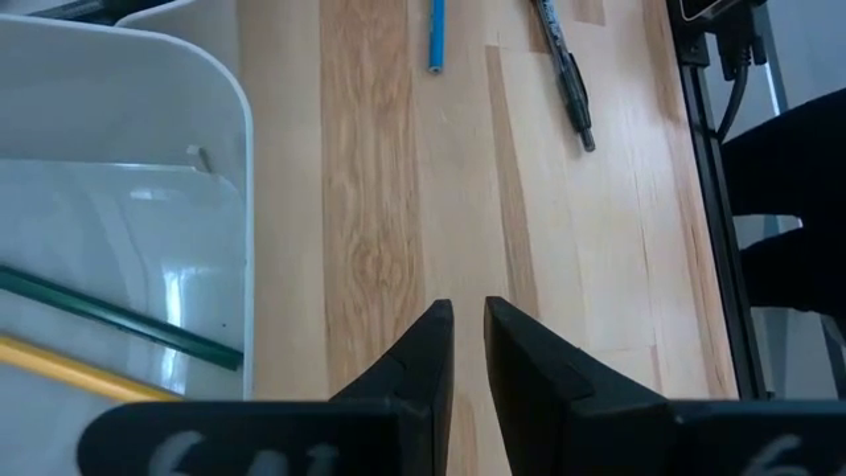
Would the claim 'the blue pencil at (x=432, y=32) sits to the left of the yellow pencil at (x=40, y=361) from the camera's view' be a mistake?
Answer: Yes.
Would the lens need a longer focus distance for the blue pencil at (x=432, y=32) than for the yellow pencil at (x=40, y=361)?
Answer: Yes.
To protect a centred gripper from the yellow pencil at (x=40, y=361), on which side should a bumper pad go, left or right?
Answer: Left.
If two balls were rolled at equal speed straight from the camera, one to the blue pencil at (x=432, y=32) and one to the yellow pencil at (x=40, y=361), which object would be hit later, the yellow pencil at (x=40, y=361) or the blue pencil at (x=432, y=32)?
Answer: The blue pencil.
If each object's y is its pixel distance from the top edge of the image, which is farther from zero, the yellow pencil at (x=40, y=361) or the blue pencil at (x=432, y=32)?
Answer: The yellow pencil.
